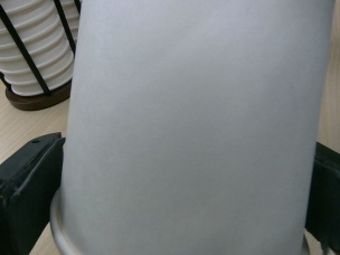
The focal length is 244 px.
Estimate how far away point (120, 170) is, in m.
0.06
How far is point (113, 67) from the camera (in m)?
0.05
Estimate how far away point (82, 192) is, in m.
0.06
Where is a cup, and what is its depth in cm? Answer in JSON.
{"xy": [190, 120], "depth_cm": 5.0}
